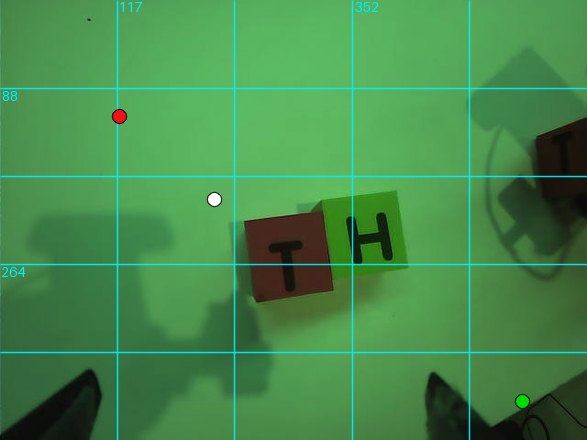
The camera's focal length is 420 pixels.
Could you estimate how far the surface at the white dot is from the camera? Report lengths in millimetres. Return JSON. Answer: {"result_mm": 305}
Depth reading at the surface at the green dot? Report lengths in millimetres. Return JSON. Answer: {"result_mm": 314}
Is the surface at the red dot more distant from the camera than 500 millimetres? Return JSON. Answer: {"result": false}
